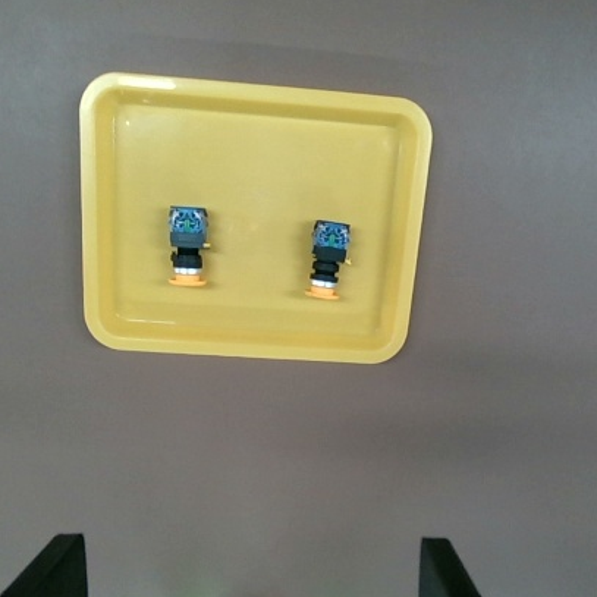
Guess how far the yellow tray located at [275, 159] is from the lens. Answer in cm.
I'd estimate 57.0 cm.
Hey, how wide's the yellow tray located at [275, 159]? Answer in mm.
332 mm wide.
